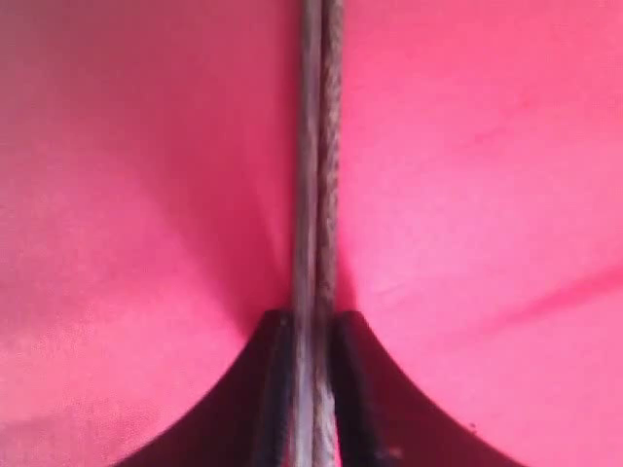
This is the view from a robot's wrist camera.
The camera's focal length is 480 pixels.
(1) Find the distance between pixel (248, 412) and the camera. I need it in centimeters. Number only.
Solution: 7.4
(2) Tell me the distance between the camera and the chopsticks near (318, 146). I need it in centimeters. Number only.
Solution: 10.9
(3) depth of pixel (260, 207)
I need it in centimeters. Number only.
Solution: 11.0
(4) Estimate the camera's range to pixel (310, 190). I need it in centimeters. Number only.
Solution: 10.9
(5) I'd like the distance from the camera to pixel (488, 45). I need it in centimeters. Number only.
Solution: 11.1
(6) How far is pixel (84, 438) from me, looking through this camera? I need it in centimeters. Number only.
Solution: 11.9
(7) what depth is pixel (69, 134) at
I need it in centimeters. Number only.
Solution: 10.7
(8) Estimate depth: pixel (147, 202). I need it in centimeters. Number only.
Solution: 11.0
